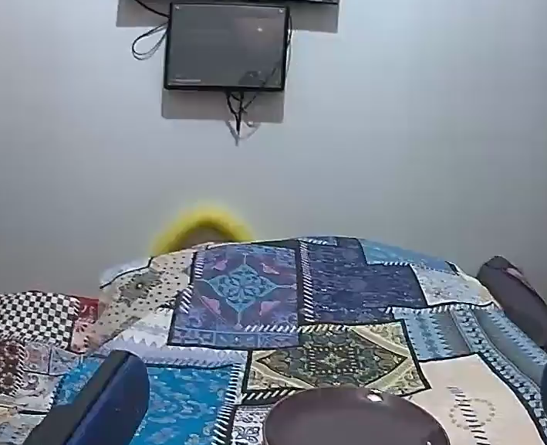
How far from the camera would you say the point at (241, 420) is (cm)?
About 48.8 centimeters from the camera.

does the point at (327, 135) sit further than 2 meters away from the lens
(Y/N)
N

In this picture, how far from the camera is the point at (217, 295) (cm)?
Somewhere near 78.0 centimeters.

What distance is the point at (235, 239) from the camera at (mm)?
Close to 1661 millimeters.

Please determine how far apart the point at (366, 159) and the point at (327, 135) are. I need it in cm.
Straight line: 16.7 centimeters.

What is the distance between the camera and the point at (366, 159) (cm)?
Estimated at 166.3 centimeters.

